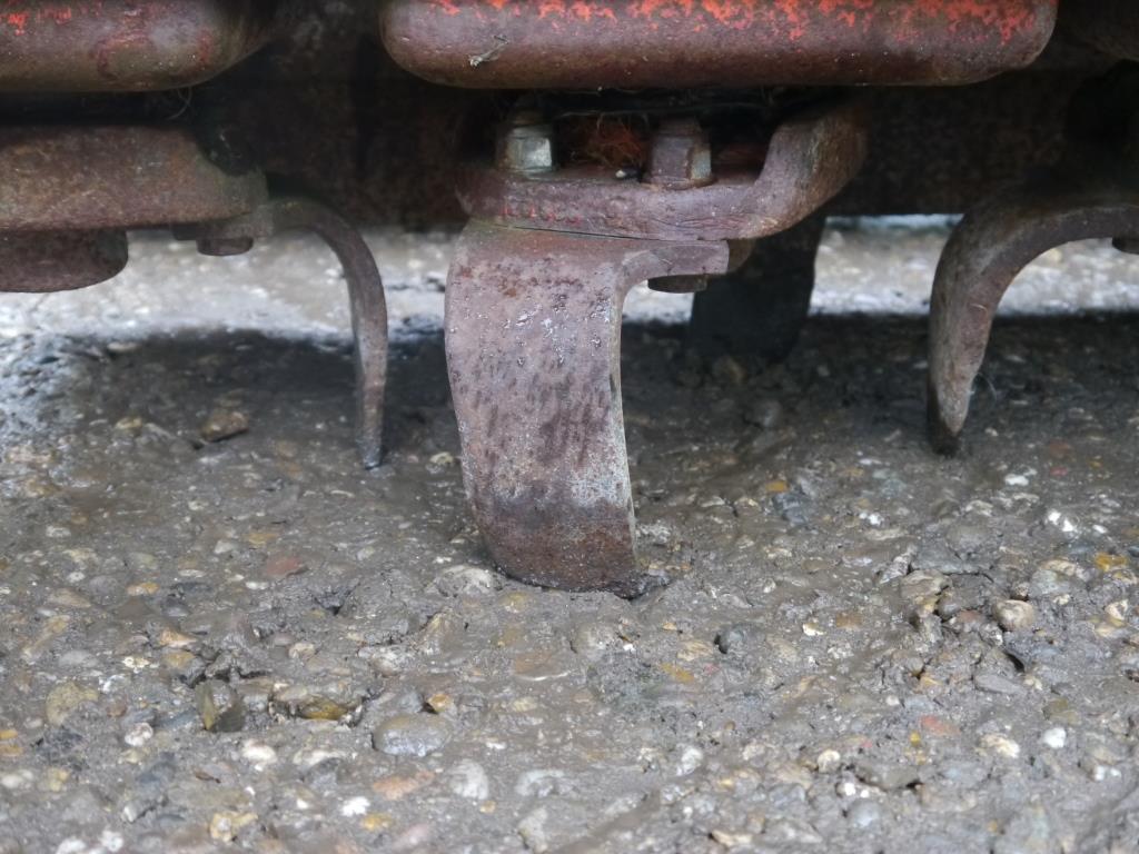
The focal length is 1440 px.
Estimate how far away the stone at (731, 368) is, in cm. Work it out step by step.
Opposite edges: (711, 370), (746, 370)
True span ≈ 1.8 cm
Span in pixels = 746 − 711 = 35 px
Depth = focal length × true span ÷ span in pixels = 1440 × 1.8 ÷ 35 = 74.1 cm
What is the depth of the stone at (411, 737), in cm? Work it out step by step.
Opposite edges: (372, 740), (450, 732)
True span ≈ 2.3 cm
Span in pixels = √((450 − 372)² + (740 − 732)²) = 78 px
Depth = focal length × true span ÷ span in pixels = 1440 × 2.3 ÷ 78 = 42.5 cm
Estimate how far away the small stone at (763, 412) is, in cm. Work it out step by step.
Opposite edges: (745, 415), (782, 415)
True span ≈ 2.0 cm
Span in pixels = 782 − 745 = 37 px
Depth = focal length × true span ÷ span in pixels = 1440 × 2.0 ÷ 37 = 77.8 cm
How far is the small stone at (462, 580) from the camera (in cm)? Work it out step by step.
Opposite edges: (433, 581), (497, 580)
True span ≈ 2.6 cm
Span in pixels = √((497 − 433)² + (581 − 580)²) = 64 px
Depth = focal length × true span ÷ span in pixels = 1440 × 2.6 ÷ 64 = 58.5 cm
